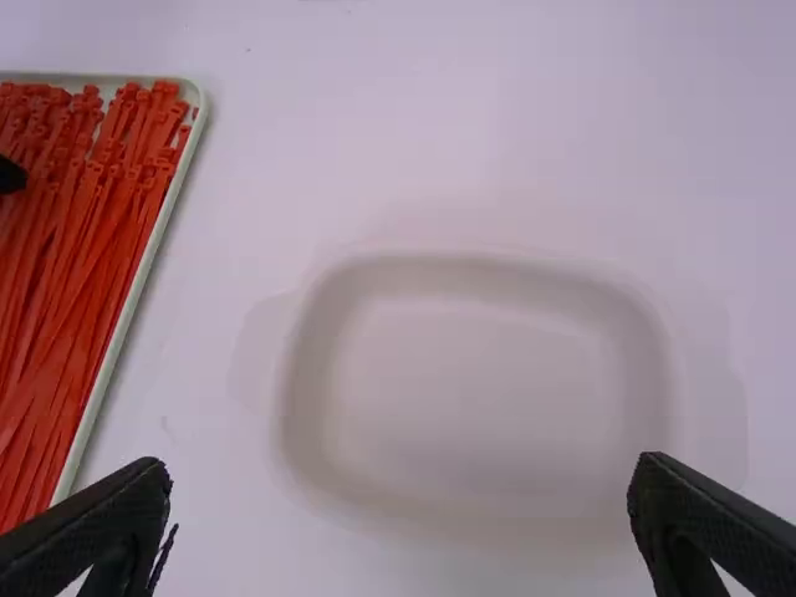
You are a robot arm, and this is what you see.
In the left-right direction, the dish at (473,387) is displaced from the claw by 1.5 inches to the right.
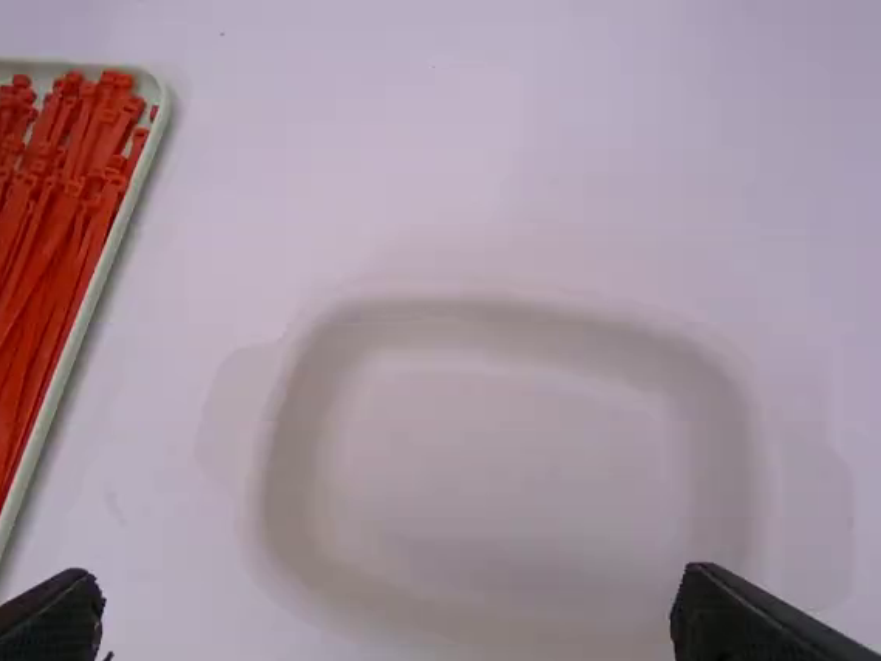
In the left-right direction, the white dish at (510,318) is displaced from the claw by 2.0 inches to the right.
